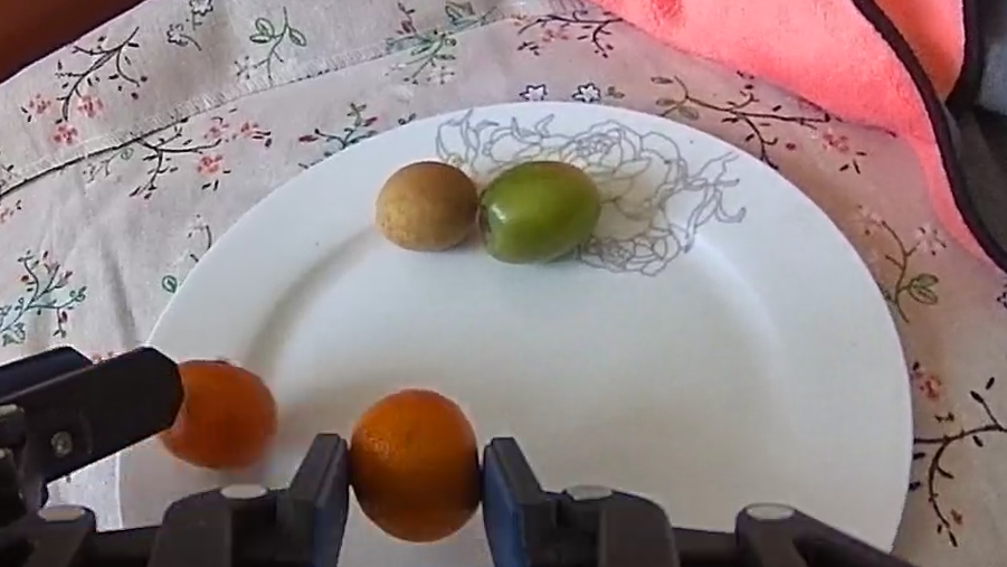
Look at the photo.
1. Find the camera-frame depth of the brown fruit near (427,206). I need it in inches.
The depth is 9.2 inches.
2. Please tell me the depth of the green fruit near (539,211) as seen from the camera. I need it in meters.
0.223 meters from the camera.
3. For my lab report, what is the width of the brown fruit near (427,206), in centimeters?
roughly 3.0 centimeters
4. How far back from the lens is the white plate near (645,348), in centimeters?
About 21.2 centimeters.
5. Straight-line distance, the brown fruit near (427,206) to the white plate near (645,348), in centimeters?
approx 7.1 centimeters
